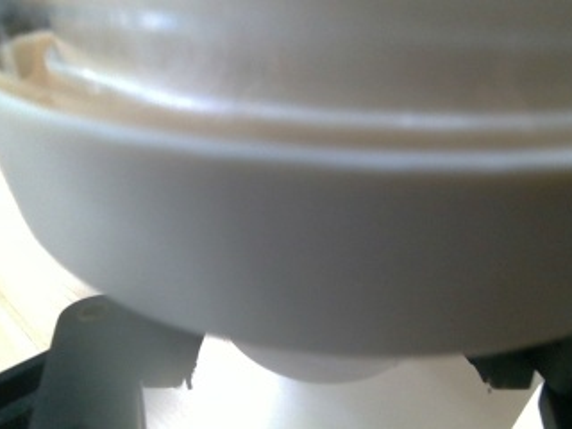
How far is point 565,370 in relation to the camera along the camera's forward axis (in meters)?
0.06

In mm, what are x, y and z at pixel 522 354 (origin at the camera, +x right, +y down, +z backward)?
(45, 27, -73)

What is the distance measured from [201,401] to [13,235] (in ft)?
0.79

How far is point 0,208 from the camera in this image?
14.46 inches

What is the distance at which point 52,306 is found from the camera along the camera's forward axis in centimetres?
26.2

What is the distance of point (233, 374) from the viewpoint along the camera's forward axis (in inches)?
8.54

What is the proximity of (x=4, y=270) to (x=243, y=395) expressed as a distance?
21.6 centimetres

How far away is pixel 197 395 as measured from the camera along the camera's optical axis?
20.6 centimetres

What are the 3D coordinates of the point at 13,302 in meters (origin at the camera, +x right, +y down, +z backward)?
(-0.187, 0.061, -0.264)

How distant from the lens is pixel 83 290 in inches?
10.79

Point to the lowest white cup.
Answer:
[328,363]

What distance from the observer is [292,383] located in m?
0.21

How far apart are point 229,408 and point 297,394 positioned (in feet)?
0.12

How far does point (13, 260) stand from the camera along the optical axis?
0.989 ft
